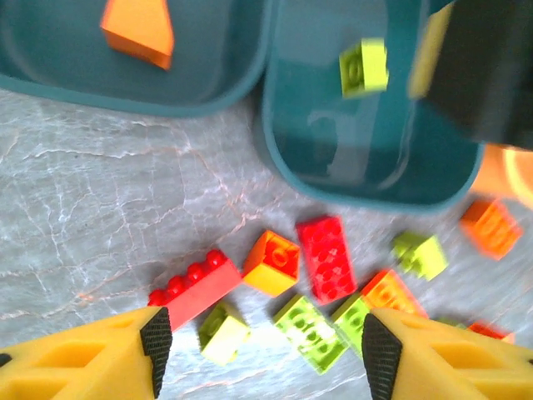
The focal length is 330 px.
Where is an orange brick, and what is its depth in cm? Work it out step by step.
Location: (487, 222)
Edge pixels: (472, 204), (510, 249)
Span in the image = sqrt((510 - 472)^2 + (249 - 204)^2) = 59 px
Real span ≈ 5.3 cm
Distance from the camera = focal length * real span / span in the image = 330 * 5.3 / 59 = 29.6 cm
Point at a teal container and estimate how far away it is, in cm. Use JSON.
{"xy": [378, 150], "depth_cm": 27.7}
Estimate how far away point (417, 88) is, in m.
0.142
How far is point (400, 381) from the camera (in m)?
0.070
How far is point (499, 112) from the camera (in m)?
0.114
